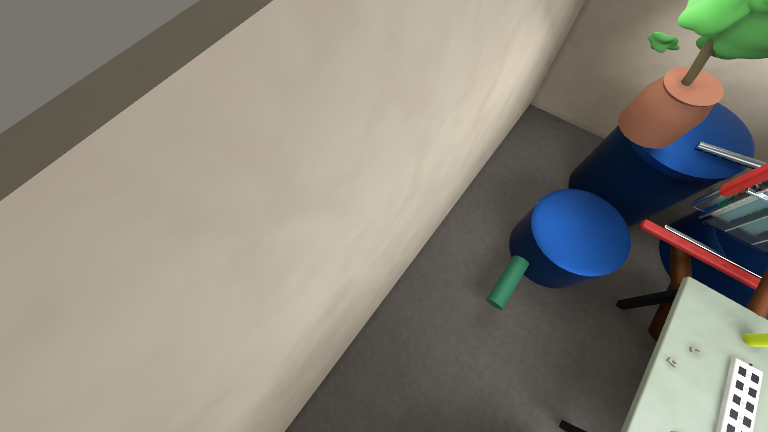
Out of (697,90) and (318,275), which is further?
(697,90)

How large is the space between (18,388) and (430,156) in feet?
4.00

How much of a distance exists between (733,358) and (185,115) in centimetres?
272.5

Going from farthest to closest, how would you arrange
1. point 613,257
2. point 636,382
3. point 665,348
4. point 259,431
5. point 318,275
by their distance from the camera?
point 636,382 > point 613,257 > point 665,348 > point 259,431 > point 318,275

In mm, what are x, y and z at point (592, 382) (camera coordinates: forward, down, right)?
(2290, 1306, 1635)

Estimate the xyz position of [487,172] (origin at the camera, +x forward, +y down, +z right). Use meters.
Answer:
(3.091, -0.460, 1.095)

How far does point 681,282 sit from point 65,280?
277.7 centimetres

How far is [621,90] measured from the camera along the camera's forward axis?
2717 mm

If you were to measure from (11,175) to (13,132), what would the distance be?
0.06 metres

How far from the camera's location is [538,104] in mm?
3358

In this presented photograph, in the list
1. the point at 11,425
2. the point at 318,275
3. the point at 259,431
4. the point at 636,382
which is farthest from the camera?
the point at 636,382

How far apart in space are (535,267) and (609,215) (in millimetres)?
673

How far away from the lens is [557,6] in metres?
1.66

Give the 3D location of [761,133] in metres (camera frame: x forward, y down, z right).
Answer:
(2.325, -0.657, 3.005)

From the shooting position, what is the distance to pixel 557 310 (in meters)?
2.51

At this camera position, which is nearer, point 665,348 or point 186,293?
point 186,293

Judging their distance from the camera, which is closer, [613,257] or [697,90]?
[697,90]

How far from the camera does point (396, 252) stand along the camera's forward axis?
6.162 feet

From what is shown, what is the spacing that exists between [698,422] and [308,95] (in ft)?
8.10

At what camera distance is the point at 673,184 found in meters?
2.08

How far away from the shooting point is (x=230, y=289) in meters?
0.61

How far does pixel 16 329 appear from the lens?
1.065ft

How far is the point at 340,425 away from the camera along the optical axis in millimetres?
2273
